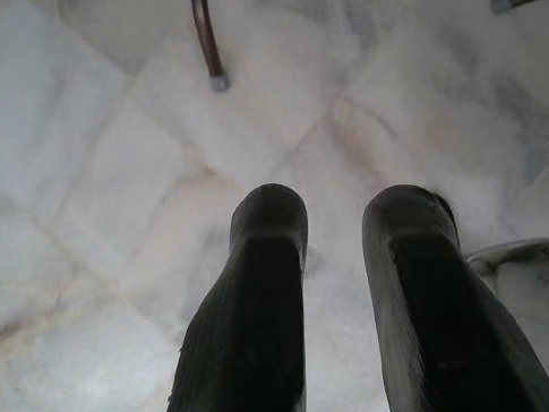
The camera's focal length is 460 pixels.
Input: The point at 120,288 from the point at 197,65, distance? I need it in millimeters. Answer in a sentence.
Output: My estimate is 353 millimeters.
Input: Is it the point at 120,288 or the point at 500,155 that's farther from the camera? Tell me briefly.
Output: Looks like the point at 120,288.
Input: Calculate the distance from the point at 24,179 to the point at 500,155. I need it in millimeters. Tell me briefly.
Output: Somewhere around 710 millimeters.
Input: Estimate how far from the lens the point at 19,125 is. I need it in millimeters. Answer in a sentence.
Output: The depth is 738 millimeters.
